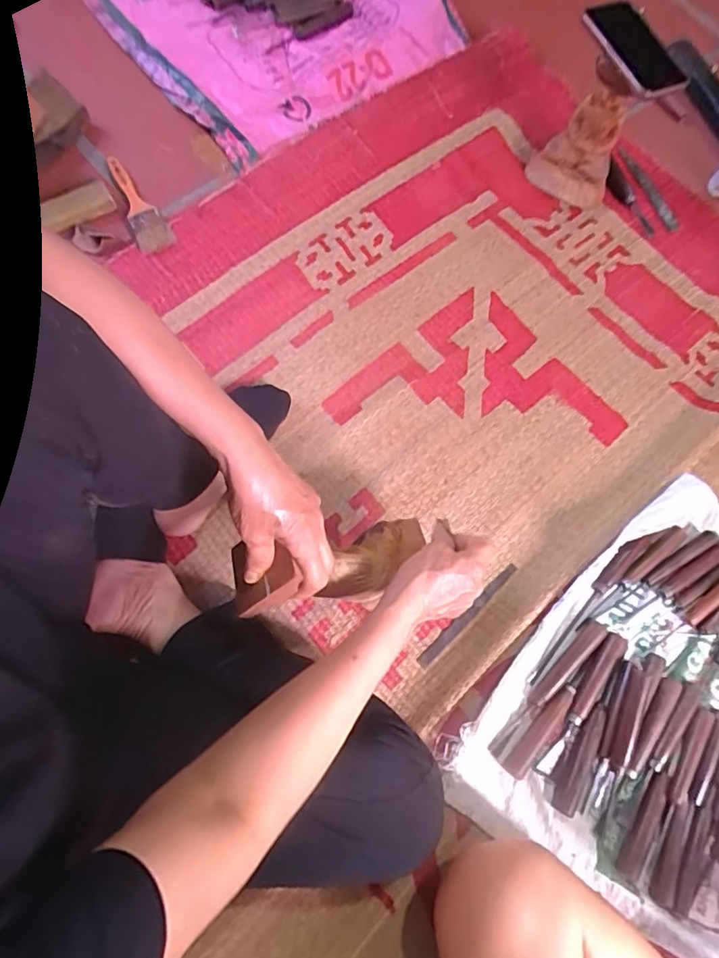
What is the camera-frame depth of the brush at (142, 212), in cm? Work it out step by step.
Edge pixels: (111, 156), (159, 251)
True size across the view ≈ 14.5 cm
Size in the image = √((159 − 111)² + (251 − 156)²) = 106 px
Focal length ≈ 530 px
Distance = focal length × true size / size in the image = 530 × 14.5 / 106 = 72.5 cm
